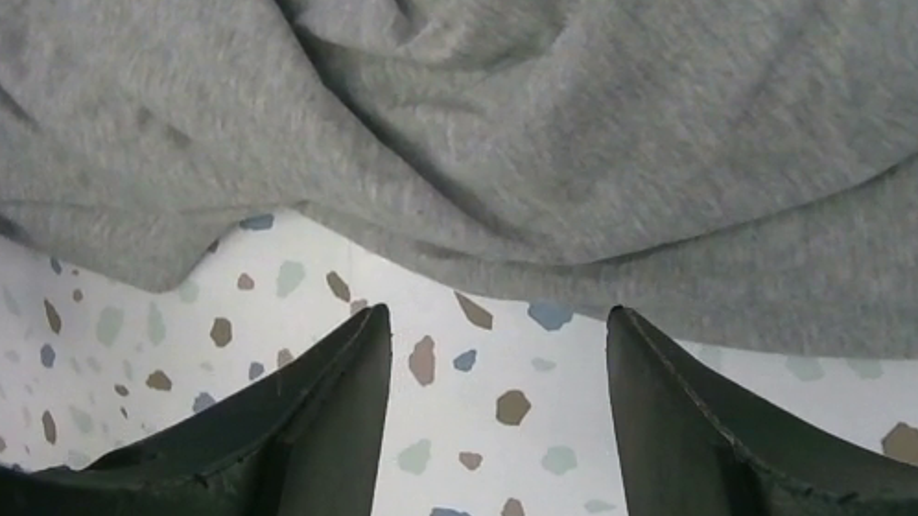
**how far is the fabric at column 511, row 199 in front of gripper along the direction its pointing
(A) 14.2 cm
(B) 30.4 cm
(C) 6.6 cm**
(C) 6.6 cm

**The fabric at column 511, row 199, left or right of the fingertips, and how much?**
right: 0.4 cm

